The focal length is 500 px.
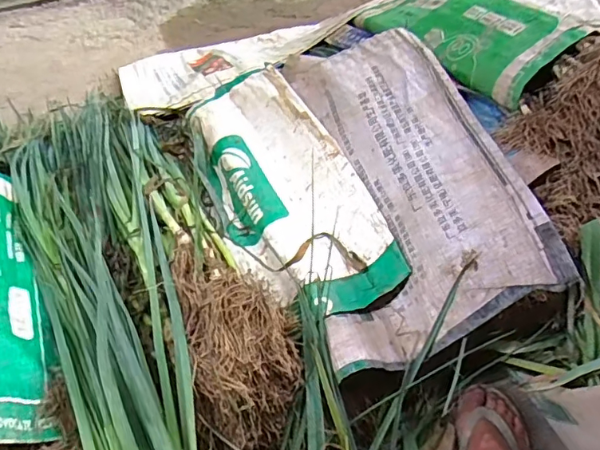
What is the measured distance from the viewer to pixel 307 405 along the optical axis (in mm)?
616

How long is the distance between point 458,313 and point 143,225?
18.01 inches

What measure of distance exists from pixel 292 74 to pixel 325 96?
0.120m

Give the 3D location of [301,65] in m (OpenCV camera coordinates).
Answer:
(0.004, -0.304, 0.952)

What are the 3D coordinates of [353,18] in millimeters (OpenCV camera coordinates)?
(118, -460, 1118)

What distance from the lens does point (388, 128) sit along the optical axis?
753mm

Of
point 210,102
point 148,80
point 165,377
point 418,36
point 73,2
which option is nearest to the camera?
point 165,377

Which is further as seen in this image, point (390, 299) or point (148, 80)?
point (148, 80)

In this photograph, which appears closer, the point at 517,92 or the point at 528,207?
the point at 528,207

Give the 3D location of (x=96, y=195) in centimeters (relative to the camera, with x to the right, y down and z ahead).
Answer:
(-34.0, -4.9, 83.7)

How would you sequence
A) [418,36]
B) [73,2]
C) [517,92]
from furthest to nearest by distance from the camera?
[73,2] → [418,36] → [517,92]

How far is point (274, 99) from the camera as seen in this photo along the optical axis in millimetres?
932

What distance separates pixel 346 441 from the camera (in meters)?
0.610

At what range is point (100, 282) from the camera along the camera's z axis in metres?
0.661

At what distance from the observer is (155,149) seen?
3.017ft

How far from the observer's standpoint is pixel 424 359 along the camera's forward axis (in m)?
0.643

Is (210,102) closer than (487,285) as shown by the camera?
No

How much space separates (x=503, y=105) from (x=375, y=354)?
0.386m

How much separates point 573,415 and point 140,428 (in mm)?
513

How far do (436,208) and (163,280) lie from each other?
374 mm

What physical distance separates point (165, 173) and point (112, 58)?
0.810 m

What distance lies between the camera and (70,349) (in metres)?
0.628

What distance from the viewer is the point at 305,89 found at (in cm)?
91.9
